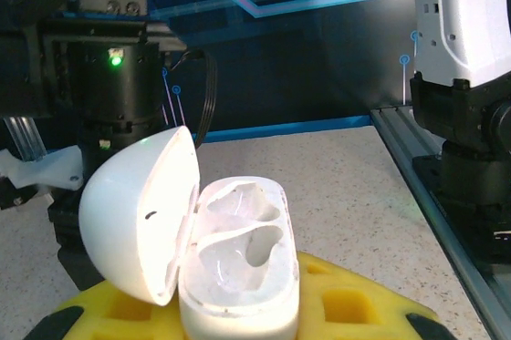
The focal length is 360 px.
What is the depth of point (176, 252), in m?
0.06
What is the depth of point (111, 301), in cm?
6.4
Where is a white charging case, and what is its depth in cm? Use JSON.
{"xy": [222, 244], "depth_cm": 6.5}
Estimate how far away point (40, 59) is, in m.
0.20
